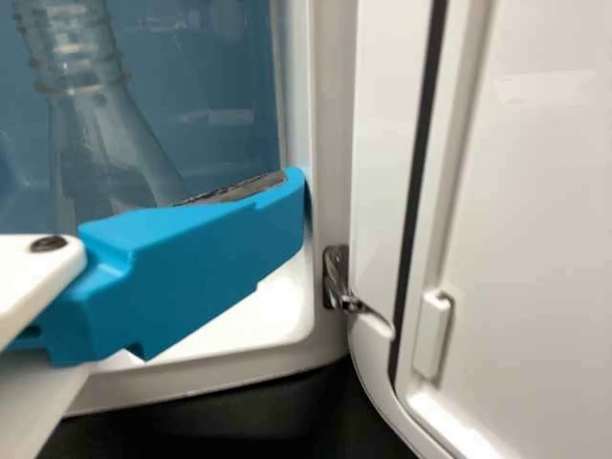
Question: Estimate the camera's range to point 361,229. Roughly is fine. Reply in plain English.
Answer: The camera is 16 cm from point 361,229.

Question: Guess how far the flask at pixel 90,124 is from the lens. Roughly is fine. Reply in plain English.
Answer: Estimated at 19 cm.

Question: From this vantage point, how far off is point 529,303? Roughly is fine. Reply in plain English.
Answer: 11 cm from the camera.

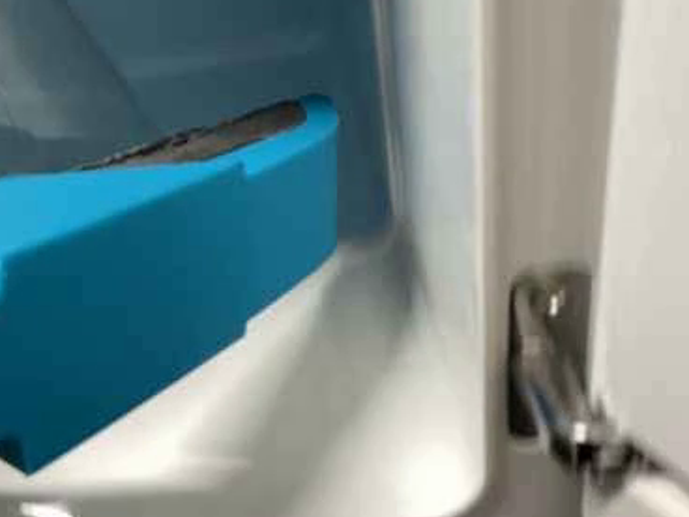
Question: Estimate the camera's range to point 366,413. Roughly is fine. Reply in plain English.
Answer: The camera is 17 cm from point 366,413.

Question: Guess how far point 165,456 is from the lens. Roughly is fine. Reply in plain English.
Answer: Estimated at 17 cm.

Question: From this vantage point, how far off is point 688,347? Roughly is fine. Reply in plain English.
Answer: 10 cm from the camera.

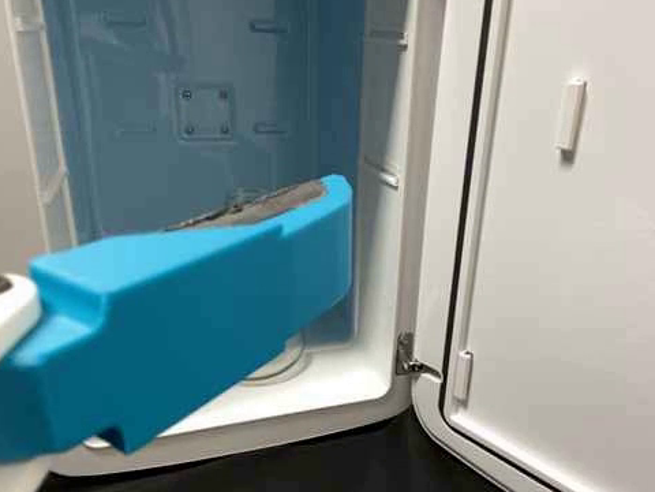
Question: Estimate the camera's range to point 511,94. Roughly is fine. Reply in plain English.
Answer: The camera is 32 cm from point 511,94.

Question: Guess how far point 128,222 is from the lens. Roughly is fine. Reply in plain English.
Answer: Estimated at 55 cm.

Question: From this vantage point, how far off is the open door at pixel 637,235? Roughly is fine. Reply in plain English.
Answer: 28 cm from the camera.

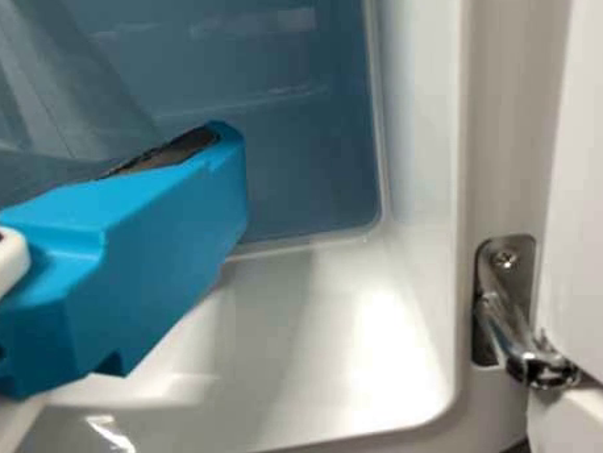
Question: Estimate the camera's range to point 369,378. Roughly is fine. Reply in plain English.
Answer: The camera is 15 cm from point 369,378.

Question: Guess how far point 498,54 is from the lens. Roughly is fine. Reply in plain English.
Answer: Estimated at 9 cm.

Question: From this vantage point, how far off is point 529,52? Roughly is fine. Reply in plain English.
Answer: 9 cm from the camera.

